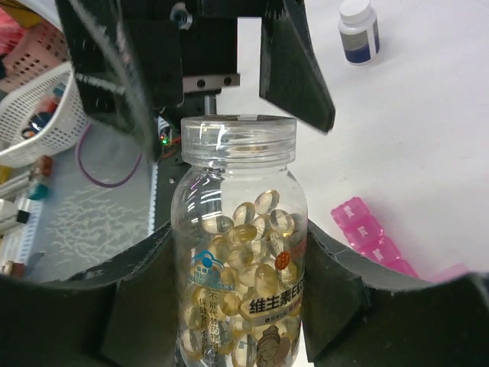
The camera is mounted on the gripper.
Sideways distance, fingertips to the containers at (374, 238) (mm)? About 146 millimeters right, I think.
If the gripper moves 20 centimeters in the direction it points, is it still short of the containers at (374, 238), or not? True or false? False.
